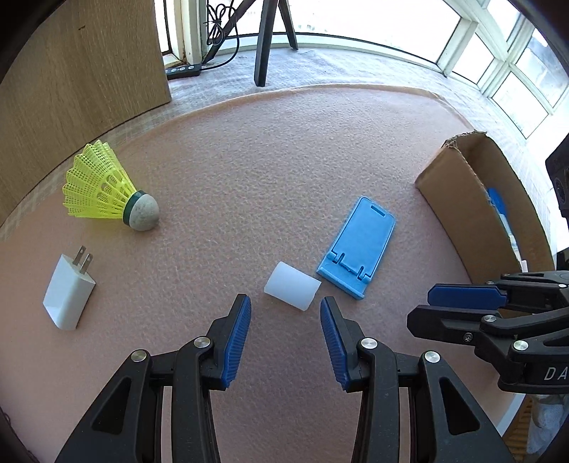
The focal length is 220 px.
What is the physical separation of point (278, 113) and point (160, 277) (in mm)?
190

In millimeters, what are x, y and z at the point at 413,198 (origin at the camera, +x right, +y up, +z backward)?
(122, 42, -182)

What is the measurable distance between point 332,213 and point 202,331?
123 millimetres

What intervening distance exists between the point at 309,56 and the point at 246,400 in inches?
18.67

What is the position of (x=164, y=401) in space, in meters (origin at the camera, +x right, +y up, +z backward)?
(-0.080, -0.105, -0.099)

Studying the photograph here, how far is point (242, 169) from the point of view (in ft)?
0.55

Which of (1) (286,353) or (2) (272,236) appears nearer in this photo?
(1) (286,353)

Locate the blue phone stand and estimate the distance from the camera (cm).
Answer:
(357, 247), 15.0 cm

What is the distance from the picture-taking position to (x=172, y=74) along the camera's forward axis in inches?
8.52

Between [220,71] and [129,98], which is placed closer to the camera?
[129,98]

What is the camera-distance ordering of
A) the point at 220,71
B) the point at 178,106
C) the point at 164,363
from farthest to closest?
the point at 220,71 > the point at 178,106 > the point at 164,363

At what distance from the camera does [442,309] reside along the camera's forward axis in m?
0.08

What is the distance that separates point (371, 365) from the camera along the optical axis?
66mm

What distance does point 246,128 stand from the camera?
18.7cm

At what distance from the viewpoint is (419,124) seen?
24.3 centimetres

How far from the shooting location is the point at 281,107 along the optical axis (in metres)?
0.21

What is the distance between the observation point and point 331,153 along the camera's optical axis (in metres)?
0.19

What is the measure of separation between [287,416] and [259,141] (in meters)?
0.21

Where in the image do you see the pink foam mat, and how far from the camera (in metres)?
(285, 160), 0.176 metres
